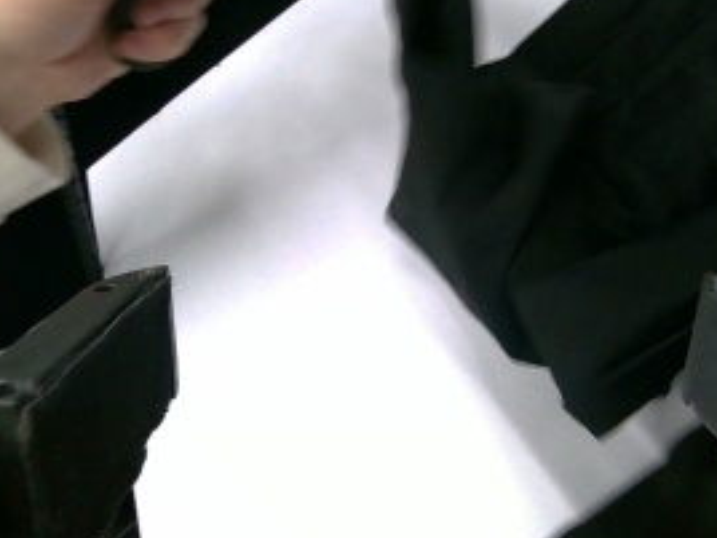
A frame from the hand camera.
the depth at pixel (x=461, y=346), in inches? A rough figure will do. I'd estimate 8 inches.
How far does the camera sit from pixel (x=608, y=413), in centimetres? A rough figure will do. I'd say 16 centimetres.
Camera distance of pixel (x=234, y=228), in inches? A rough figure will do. The camera is 12 inches from pixel (x=234, y=228).
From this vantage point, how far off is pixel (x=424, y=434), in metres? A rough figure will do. Looks like 0.19 metres.
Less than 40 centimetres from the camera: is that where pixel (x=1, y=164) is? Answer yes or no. yes
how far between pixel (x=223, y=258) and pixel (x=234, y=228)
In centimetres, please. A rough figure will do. About 2 centimetres apart.
